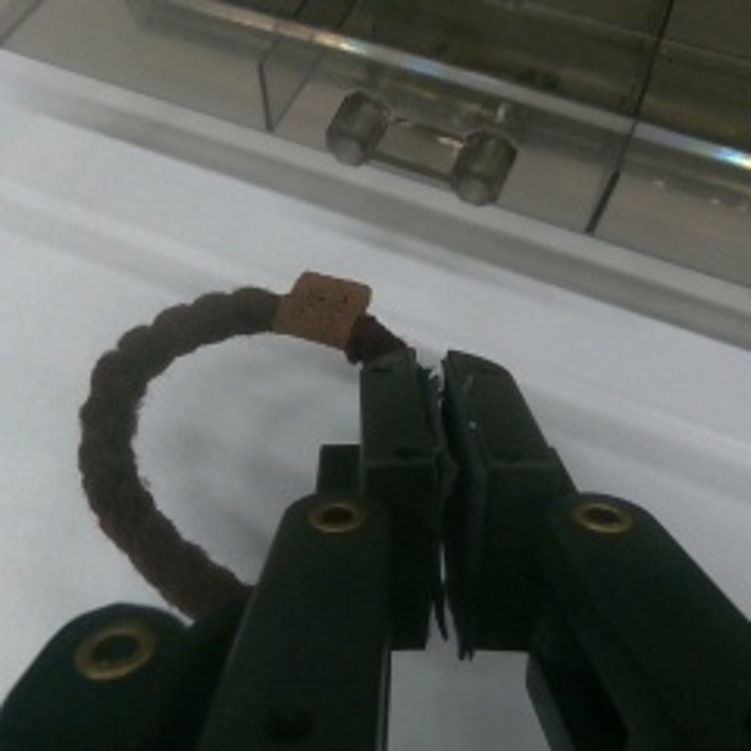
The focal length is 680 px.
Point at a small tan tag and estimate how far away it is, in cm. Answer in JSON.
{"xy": [323, 301], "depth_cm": 10.4}
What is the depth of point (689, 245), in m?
0.131
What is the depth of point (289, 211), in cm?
18.3
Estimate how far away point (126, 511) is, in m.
0.083
